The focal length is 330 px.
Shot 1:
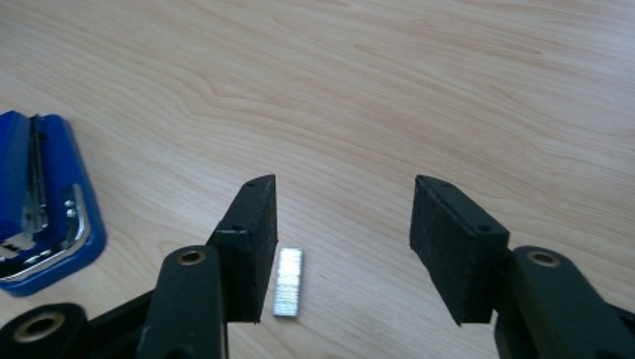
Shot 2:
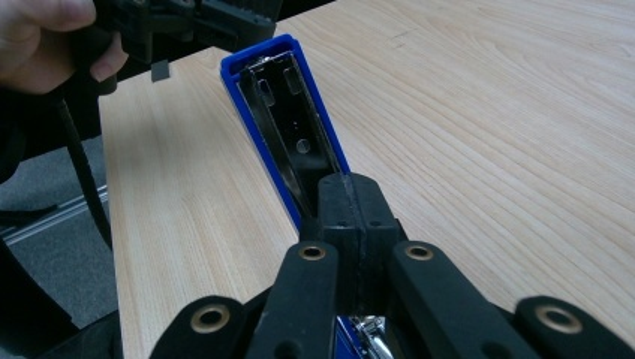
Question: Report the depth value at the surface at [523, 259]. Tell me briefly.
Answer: The scene depth at the surface at [523, 259] is 0.163 metres.

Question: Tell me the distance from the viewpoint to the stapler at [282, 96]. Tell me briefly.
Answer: The scene depth at the stapler at [282, 96] is 0.093 metres.

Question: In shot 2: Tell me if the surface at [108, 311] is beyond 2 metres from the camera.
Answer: no

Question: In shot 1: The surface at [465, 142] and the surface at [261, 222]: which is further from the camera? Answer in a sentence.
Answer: Checking the surface at [465, 142] against the surface at [261, 222], the farther from the camera turns out to be the surface at [465, 142].

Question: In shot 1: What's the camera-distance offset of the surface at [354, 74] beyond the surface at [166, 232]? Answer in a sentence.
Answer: Depth-wise, the surface at [354, 74] exceeds the surface at [166, 232] by 0.064 metres.

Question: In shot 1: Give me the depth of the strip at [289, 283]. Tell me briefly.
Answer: The scene depth at the strip at [289, 283] is 0.171 metres.

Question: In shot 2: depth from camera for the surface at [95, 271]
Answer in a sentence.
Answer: Seen from the camera, the surface at [95, 271] lies at a depth of 0.984 metres.

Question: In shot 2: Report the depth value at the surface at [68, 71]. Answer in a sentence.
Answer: As far as I can tell, the surface at [68, 71] is 0.204 metres from the camera.

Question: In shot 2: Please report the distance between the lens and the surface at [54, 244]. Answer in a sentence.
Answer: Relative to the camera, the surface at [54, 244] sits at a depth of 1.079 metres.

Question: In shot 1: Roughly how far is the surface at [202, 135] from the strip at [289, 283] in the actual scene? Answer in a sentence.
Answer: The distance of the surface at [202, 135] from the strip at [289, 283] is about 0.132 metres.

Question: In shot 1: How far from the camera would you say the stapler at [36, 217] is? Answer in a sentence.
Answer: In camera coordinates, the stapler at [36, 217] has a depth of 0.183 metres.

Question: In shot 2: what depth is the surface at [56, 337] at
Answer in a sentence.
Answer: Measured from the camera, the surface at [56, 337] is 0.363 metres away.

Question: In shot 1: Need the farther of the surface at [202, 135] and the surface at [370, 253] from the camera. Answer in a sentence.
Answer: Of the two, the surface at [202, 135] and the surface at [370, 253], the farther is the surface at [202, 135].

